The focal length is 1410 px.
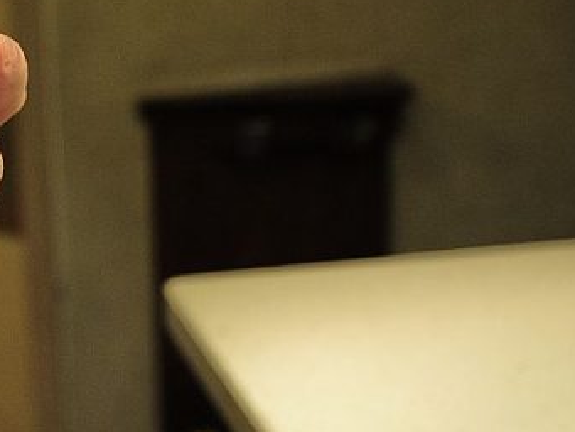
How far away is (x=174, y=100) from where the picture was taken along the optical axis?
1674 millimetres

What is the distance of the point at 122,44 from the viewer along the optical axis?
165cm

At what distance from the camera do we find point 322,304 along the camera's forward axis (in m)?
1.09

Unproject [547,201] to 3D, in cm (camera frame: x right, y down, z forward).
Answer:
(36, -2, 195)

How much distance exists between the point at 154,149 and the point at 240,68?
0.48 feet

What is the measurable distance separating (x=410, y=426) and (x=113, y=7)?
90cm

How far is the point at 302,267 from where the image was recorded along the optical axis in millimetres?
1189

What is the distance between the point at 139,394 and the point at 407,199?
0.44 metres

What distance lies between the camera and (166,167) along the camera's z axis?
1.70m

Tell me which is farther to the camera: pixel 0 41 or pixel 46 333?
pixel 46 333

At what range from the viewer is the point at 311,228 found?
1.82 m

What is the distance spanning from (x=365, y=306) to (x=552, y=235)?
37.1 inches

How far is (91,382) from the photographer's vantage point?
174cm

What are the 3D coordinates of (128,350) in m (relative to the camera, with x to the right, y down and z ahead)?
(-0.20, 0.17, 1.74)

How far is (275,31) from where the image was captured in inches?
68.3

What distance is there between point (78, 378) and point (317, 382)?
848mm

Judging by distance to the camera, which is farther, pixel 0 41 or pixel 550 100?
pixel 550 100

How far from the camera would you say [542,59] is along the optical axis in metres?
1.89

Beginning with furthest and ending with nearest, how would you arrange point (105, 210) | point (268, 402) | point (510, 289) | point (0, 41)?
point (105, 210)
point (510, 289)
point (268, 402)
point (0, 41)

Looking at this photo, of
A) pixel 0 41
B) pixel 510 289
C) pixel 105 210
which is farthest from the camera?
pixel 105 210

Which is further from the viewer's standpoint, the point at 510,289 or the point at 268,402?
the point at 510,289

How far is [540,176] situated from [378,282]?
33.1 inches

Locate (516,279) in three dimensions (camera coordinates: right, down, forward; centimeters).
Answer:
(19, 5, 115)
